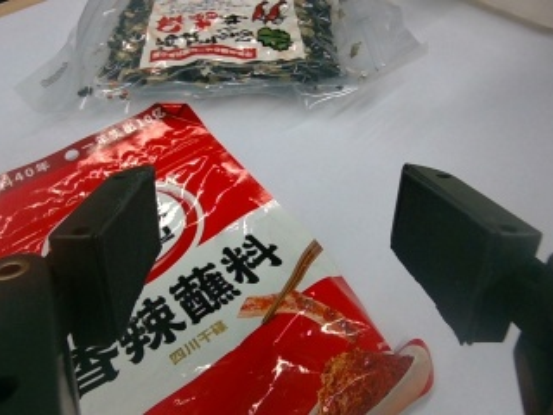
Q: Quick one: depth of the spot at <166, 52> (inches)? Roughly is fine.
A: 11
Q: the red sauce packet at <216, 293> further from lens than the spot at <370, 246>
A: No.
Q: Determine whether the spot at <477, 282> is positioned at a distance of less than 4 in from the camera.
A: Yes.
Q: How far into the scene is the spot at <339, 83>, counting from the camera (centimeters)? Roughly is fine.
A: 26
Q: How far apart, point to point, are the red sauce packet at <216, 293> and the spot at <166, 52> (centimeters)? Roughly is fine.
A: 19
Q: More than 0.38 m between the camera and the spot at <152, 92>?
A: No.
